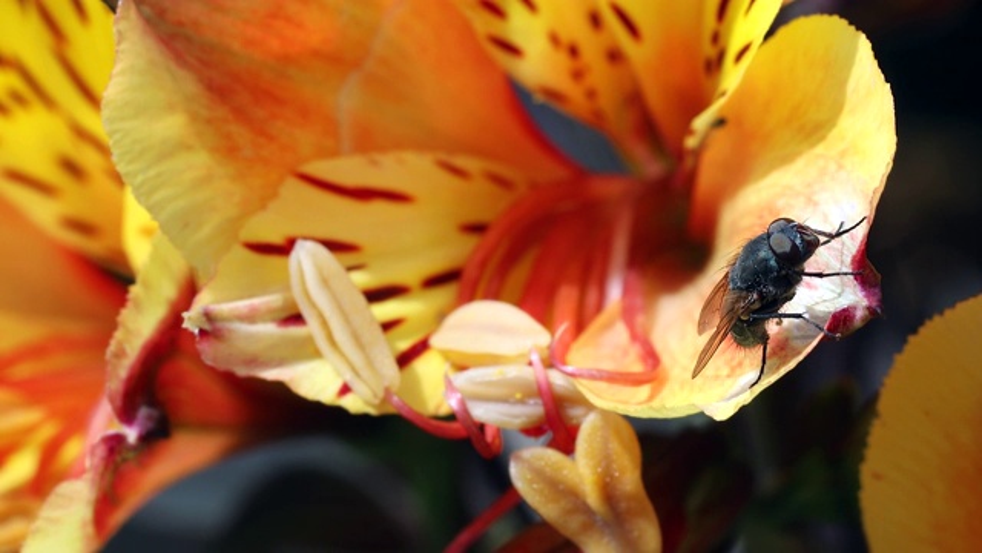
The true length of the fly, not its pixel size, is 11 mm.
The breadth of the fly is about 6 mm.
In camera coordinates, the fly has a depth of 102 mm.
Straight-line distance, the orange petal @ x=755, y=186 to the fly @ x=763, y=288: 12 mm.
